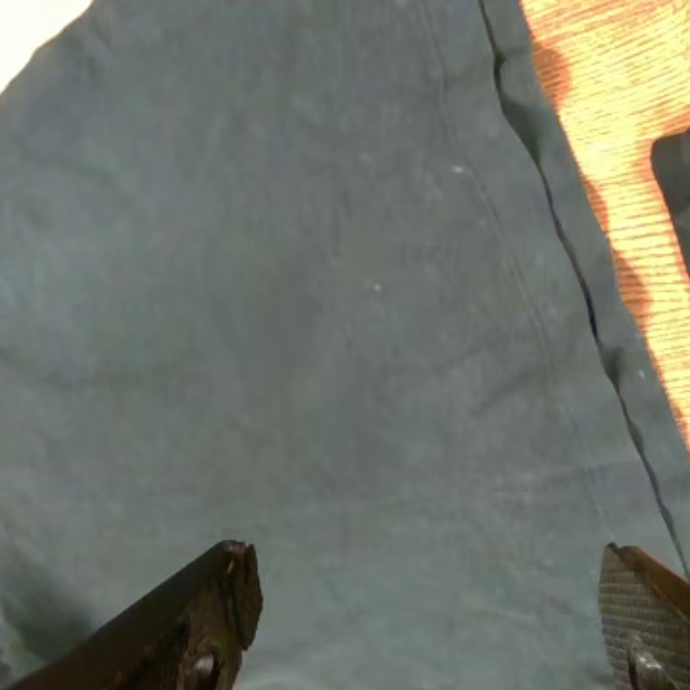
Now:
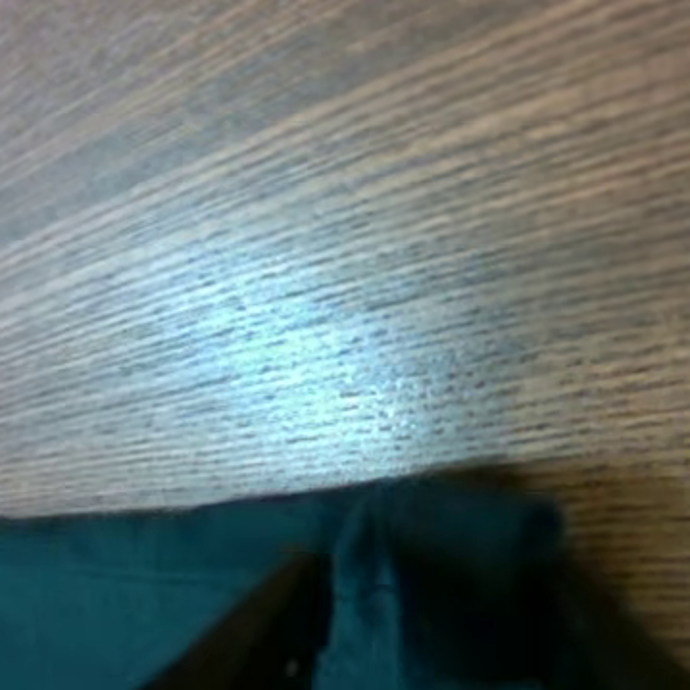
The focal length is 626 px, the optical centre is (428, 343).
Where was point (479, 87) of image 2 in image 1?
out of view
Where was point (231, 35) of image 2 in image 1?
out of view
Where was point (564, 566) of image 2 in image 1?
on the gripper
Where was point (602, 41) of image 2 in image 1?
out of view
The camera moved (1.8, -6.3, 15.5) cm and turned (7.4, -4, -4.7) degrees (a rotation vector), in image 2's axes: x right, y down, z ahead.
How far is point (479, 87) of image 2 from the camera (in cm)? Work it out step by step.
Match in image 1: out of view, so can't triangulate
Depth ≈ 9.8 cm
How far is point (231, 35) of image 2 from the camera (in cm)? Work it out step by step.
Match in image 1: out of view, so can't triangulate
Depth ≈ 11.9 cm
